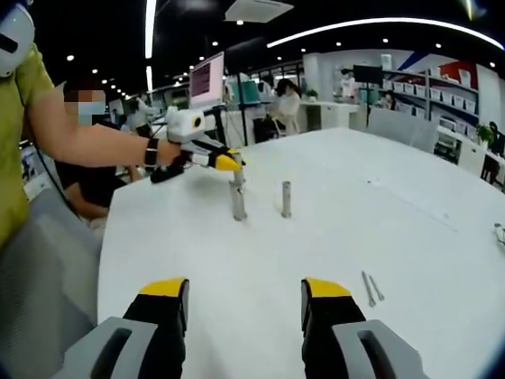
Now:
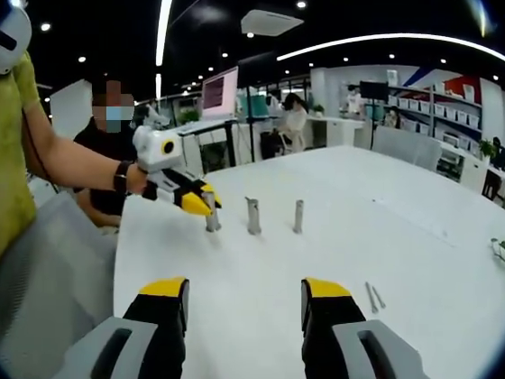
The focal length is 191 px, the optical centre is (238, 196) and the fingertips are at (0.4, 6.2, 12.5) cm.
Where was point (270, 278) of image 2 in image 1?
[258, 266]
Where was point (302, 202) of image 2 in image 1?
[289, 183]
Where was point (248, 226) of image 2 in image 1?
[233, 211]
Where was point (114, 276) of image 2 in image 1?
[99, 270]
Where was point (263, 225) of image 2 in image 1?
[251, 209]
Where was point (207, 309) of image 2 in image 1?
[205, 301]
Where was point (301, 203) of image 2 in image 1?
[288, 184]
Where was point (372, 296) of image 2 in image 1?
[369, 286]
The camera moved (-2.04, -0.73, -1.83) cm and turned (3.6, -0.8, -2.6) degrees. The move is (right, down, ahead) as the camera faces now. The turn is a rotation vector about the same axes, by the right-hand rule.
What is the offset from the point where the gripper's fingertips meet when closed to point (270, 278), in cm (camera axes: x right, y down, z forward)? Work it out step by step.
Match in image 1: (258, 266)
Lens distortion: too large to triangulate
Depth by eye ≈ 25.0 cm
Right of the camera ≈ 4.5 cm
Down from the camera ≈ 11.6 cm
From the fingertips = (right, down, depth) − fingertips = (4.5, 11.6, 25.0) − (0.4, 6.2, 12.5) = (4.1, 5.4, 12.5) cm
If I closed now, would that point be between the fingertips? no
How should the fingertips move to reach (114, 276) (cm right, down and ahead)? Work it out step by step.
Match in image 1: (99, 270)
Lens distortion: too large to triangulate
Depth by eye ≈ 25.6 cm
Right of the camera ≈ -21.3 cm
Down from the camera ≈ 13.7 cm
From the fingertips = (right, down, depth) − fingertips = (-21.3, 13.7, 25.6) − (0.4, 6.2, 12.5) = (-21.7, 7.5, 13.1) cm
If I closed now, would that point be between the fingertips? no
